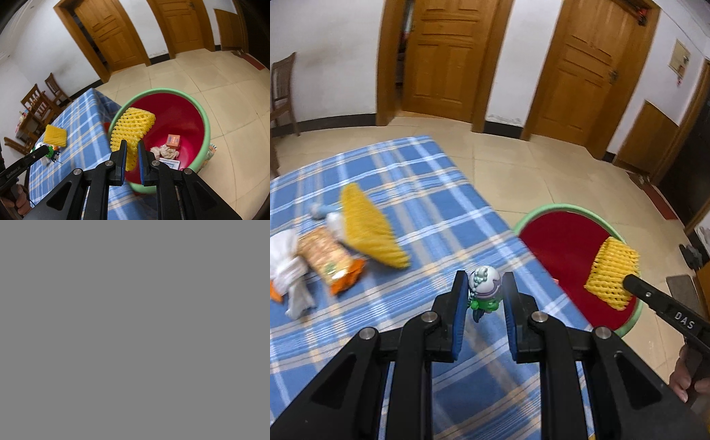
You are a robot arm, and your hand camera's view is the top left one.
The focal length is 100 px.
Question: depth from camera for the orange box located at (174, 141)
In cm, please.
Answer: 36.4 cm

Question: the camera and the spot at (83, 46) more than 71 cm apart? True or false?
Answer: true

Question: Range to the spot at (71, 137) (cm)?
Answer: 27.9 cm

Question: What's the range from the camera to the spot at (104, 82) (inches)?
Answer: 77.5 in

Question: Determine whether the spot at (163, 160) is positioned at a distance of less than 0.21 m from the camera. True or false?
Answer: false

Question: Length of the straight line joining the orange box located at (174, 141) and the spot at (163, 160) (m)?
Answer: 0.083 m

